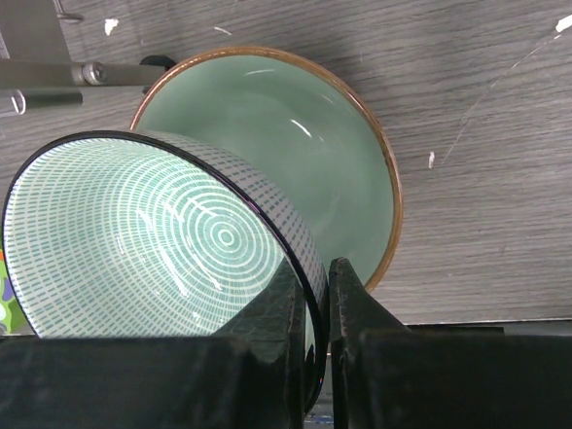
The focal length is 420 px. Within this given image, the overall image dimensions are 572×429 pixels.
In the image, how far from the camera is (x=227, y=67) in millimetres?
160

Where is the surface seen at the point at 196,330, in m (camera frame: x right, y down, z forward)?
(-0.035, 0.046, 0.170)

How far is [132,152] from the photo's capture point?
13.2 cm

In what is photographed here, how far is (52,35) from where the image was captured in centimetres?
18.1

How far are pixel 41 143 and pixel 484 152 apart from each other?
26.0cm

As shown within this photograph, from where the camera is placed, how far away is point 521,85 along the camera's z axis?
181 millimetres

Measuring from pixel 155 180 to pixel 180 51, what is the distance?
10.7 cm

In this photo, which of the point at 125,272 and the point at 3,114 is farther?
the point at 3,114

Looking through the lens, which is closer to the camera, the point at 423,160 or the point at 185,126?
the point at 185,126

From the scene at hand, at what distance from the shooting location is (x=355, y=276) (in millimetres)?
118

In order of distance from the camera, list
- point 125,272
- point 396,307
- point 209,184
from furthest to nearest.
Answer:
point 396,307, point 125,272, point 209,184

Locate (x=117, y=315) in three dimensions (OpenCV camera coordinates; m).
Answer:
(-0.063, 0.038, 0.166)

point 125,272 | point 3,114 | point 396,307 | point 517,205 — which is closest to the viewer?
point 125,272

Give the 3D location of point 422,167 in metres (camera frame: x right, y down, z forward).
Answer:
(0.069, -0.024, 0.207)

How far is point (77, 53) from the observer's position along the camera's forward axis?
247mm

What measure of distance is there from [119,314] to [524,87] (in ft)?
0.65

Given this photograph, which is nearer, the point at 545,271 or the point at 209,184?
the point at 209,184

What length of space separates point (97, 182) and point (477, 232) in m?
0.17

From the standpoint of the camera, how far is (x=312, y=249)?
11.5 cm

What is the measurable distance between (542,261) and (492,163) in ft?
0.19

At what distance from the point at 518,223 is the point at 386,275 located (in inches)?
2.93

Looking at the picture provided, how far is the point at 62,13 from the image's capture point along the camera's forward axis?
0.787 feet

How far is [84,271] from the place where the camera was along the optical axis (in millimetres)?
162
